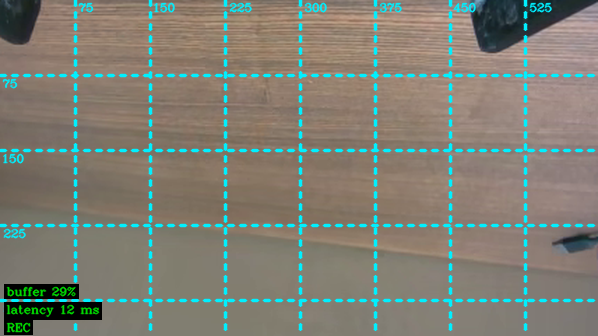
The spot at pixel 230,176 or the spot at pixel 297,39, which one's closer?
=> It looks like the spot at pixel 297,39 is nearer.
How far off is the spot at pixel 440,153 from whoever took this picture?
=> Maybe 0.417 metres.
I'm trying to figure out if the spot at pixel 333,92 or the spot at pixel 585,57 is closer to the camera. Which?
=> Going with the spot at pixel 585,57.
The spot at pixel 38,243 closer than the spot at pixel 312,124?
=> No.
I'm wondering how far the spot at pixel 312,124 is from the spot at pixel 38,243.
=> Just about 0.497 metres.
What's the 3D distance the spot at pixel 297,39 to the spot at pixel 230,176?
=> Approximately 0.217 metres.
